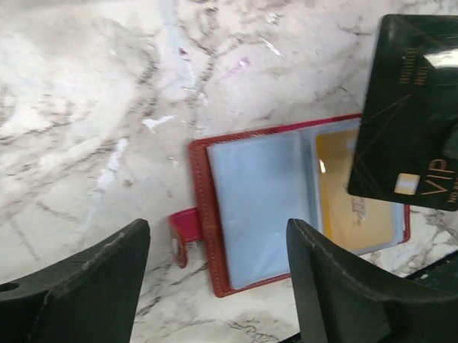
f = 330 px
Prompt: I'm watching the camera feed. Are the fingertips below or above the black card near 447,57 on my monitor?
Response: Below

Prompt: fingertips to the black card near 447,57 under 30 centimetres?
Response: Yes

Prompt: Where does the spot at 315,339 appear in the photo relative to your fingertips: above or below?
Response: Below

